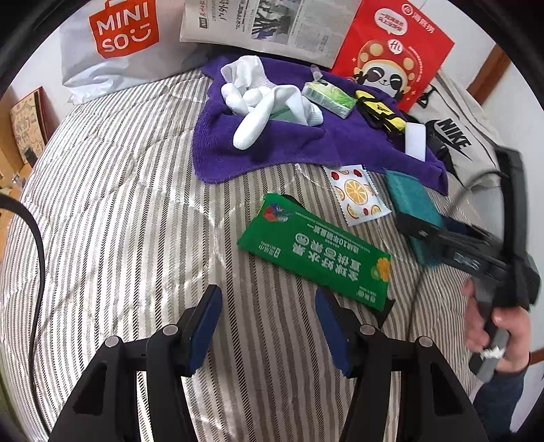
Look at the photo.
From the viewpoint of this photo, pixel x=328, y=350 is 4.9 in away.
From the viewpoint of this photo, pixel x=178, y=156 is 6.5 in away.
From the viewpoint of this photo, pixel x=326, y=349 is 4.9 in away.
